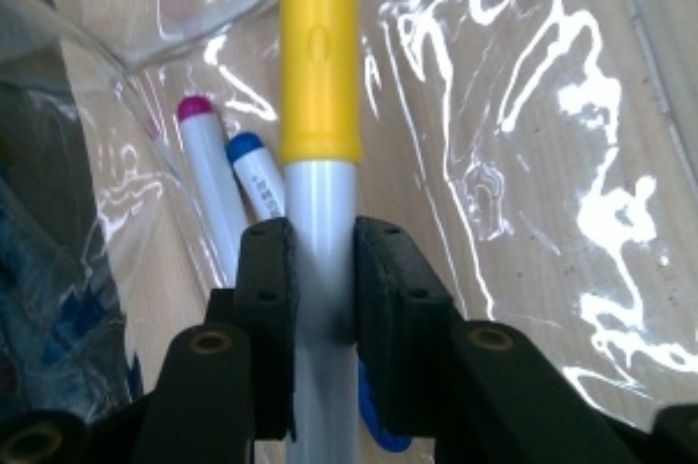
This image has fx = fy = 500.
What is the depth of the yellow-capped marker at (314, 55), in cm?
11.7
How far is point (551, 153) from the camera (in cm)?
19.3
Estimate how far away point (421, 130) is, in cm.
19.8
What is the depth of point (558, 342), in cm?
19.3
